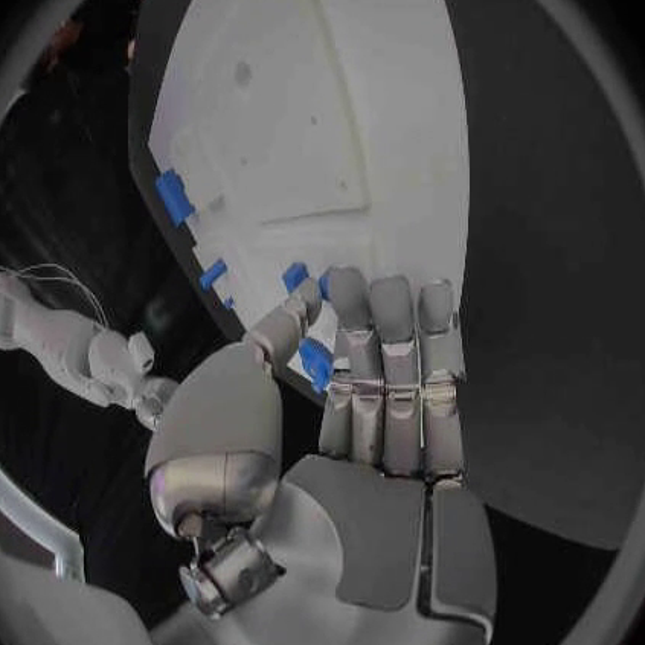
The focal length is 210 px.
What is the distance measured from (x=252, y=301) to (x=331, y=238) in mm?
171

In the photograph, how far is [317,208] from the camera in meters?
0.116

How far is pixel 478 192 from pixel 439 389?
2.88 inches

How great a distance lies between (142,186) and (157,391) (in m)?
0.432

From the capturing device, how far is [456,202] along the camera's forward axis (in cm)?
7.7

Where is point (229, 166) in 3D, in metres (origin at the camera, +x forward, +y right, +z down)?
(0.144, -0.074, -0.103)

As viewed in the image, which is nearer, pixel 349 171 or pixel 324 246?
pixel 349 171

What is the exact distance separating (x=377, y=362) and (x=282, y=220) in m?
0.109

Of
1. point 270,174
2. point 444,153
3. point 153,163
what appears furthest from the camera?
point 153,163

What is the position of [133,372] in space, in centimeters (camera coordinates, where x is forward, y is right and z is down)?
(24.6, -30.1, 5.9)

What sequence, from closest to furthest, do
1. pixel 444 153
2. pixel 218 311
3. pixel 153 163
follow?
pixel 444 153 → pixel 153 163 → pixel 218 311

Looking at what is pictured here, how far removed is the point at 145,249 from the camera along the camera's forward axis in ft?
1.551

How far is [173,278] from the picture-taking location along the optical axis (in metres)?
0.548

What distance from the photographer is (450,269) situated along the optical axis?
0.312 feet

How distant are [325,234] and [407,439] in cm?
10.8

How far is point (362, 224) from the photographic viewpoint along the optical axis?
0.374 ft

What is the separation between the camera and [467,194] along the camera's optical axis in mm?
72

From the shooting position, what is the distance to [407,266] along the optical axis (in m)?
0.111

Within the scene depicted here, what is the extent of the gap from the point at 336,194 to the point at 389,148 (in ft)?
0.111

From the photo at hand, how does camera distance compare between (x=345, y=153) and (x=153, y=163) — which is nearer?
(x=345, y=153)

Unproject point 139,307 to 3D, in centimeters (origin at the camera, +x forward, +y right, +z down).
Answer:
(48.7, -55.2, -4.7)

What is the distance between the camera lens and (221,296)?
33.5 cm

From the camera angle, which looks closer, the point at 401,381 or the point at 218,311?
the point at 401,381
